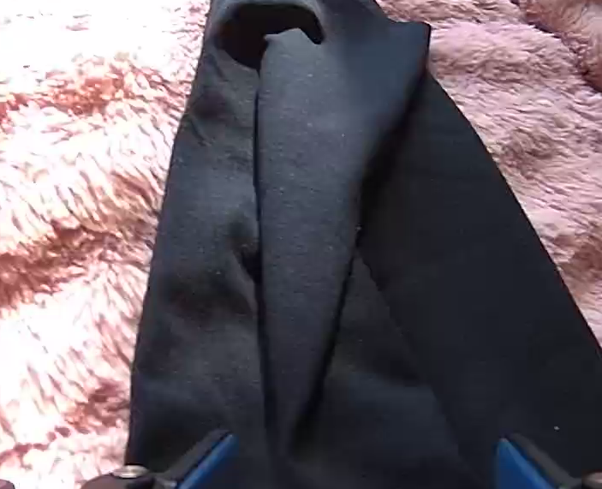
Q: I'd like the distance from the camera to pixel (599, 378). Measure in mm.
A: 210mm from the camera.
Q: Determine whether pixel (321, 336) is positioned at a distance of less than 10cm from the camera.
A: no
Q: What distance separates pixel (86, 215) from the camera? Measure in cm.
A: That's 22cm.
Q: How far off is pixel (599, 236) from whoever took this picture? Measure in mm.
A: Depth: 277mm.
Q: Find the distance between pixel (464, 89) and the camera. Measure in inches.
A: Looks like 13in.
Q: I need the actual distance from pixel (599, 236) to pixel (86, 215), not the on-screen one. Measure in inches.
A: 9in
